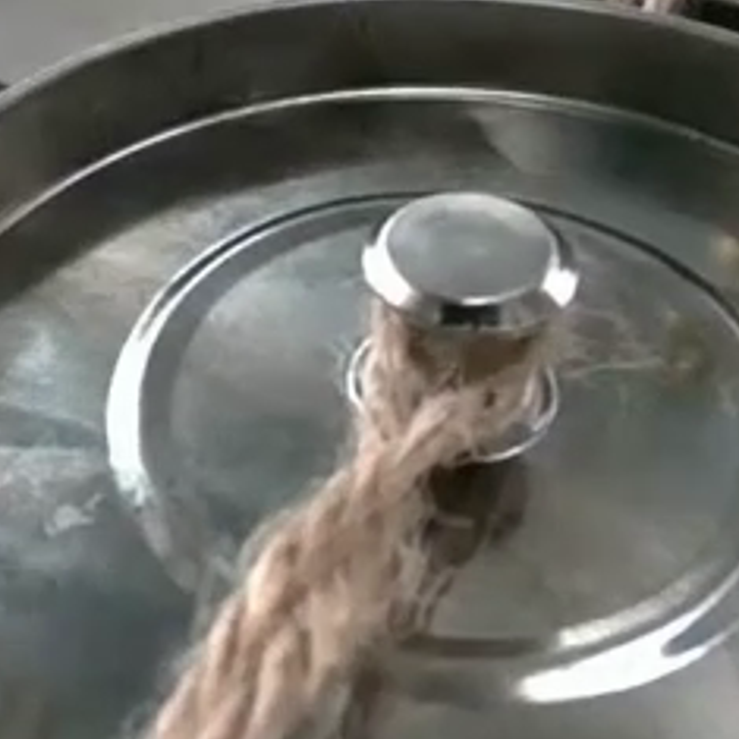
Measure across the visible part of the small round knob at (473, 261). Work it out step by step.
Physical size ≈ 2.0 cm
Opposite edges: (366, 254), (573, 269)
Size in pixels = sqrt((573 - 366)^2 + (269 - 254)^2) = 208 px
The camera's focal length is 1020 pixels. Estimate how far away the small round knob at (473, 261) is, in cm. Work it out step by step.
Depth = focal length * physical size / size in pixels = 1020 * 2.0 / 208 = 9.8 cm
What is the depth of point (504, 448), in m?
0.10
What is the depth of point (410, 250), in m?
0.10
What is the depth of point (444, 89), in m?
0.13
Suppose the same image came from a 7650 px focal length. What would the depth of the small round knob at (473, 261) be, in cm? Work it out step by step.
Depth = focal length * physical size / size in pixels = 7650 * 2.0 / 208 = 73.6 cm
